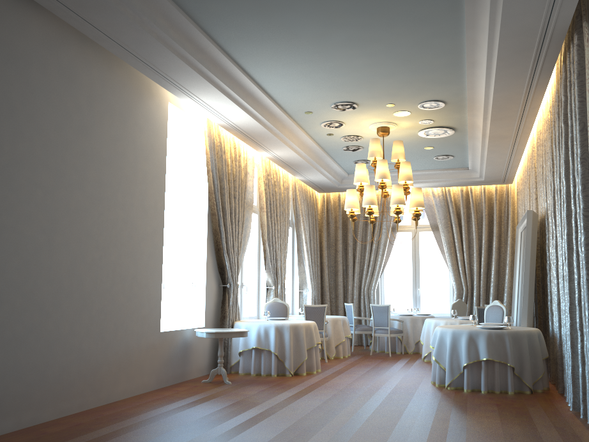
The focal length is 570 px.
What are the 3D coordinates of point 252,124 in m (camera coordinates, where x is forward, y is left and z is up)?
(9.29, 0.68, 1.58)

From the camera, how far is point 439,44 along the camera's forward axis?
271 inches

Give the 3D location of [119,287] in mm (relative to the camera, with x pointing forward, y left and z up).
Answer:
(6946, 2145, -820)

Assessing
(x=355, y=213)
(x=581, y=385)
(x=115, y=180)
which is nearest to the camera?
(x=581, y=385)

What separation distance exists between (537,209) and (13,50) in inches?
334

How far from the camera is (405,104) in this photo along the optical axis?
356 inches

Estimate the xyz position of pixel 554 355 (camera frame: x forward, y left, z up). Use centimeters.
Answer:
(827, -381, -197)

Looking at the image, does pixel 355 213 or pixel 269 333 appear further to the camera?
pixel 355 213

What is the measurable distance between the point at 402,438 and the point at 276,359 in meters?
4.12

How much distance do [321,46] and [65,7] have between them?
2927 mm

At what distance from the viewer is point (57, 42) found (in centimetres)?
603

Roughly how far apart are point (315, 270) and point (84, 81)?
9.21m

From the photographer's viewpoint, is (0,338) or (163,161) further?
(163,161)

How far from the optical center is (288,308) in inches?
433

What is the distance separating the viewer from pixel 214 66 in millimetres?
7361

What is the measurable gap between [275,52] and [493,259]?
9.00 m

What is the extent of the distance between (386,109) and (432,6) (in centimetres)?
335

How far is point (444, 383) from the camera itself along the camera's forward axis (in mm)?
8133

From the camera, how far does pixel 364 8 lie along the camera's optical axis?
238 inches

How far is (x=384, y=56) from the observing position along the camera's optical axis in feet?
23.8

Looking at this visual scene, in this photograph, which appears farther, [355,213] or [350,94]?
[355,213]

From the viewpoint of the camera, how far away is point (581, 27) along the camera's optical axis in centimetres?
603

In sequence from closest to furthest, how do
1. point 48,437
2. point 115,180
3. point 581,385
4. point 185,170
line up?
point 48,437
point 581,385
point 115,180
point 185,170
